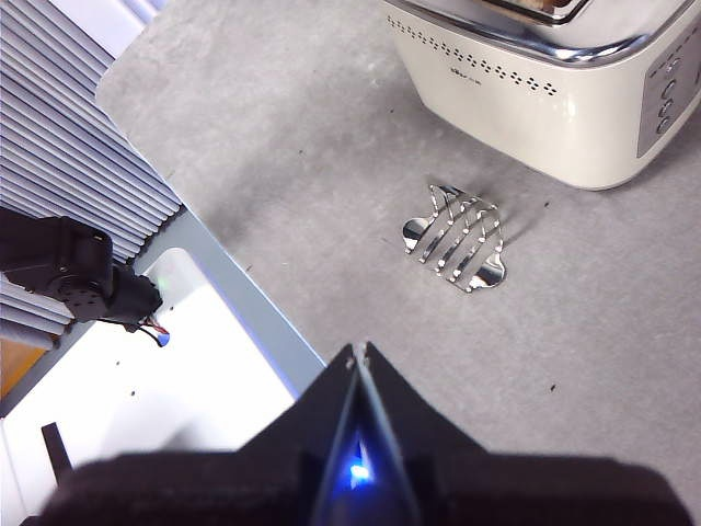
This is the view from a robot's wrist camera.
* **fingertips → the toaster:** 27 centimetres.
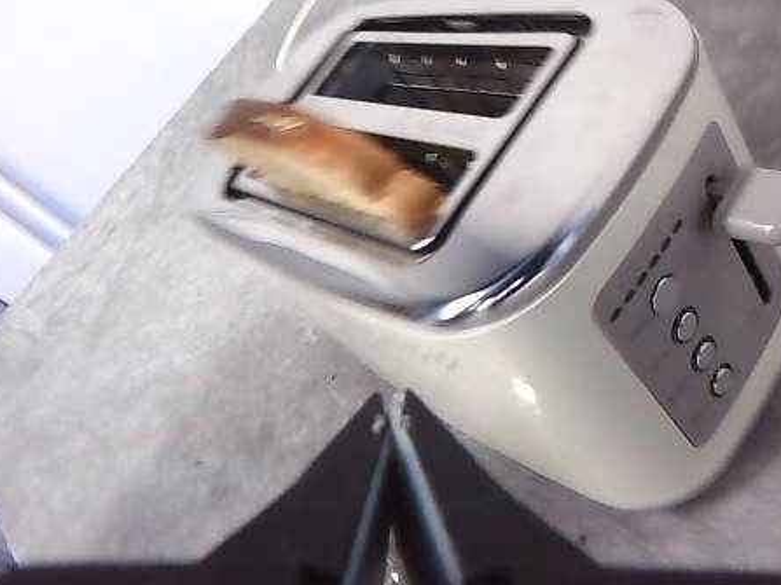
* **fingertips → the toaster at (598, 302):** 15 centimetres.
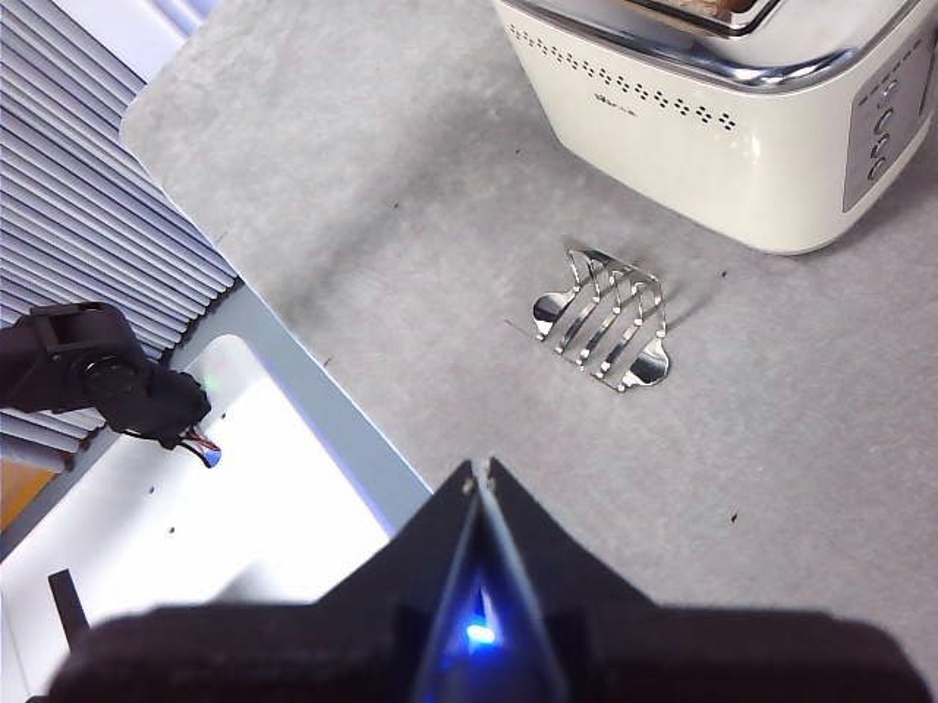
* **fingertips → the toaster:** 27 centimetres.
